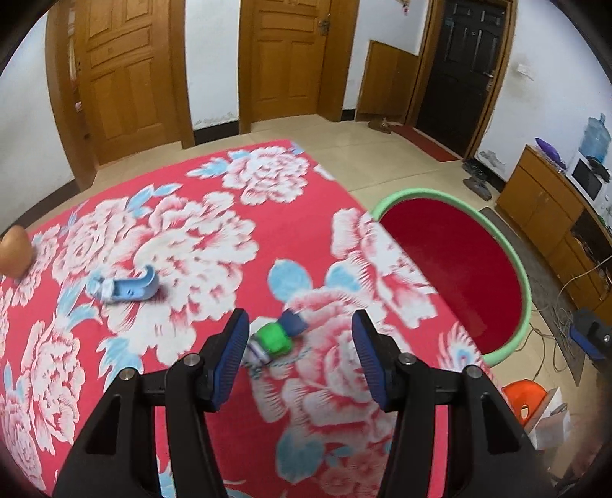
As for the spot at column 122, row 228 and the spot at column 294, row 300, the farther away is the spot at column 122, row 228.
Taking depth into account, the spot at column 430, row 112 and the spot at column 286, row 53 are 1.672 m apart.
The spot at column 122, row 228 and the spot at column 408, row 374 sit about 0.275 m from each other.
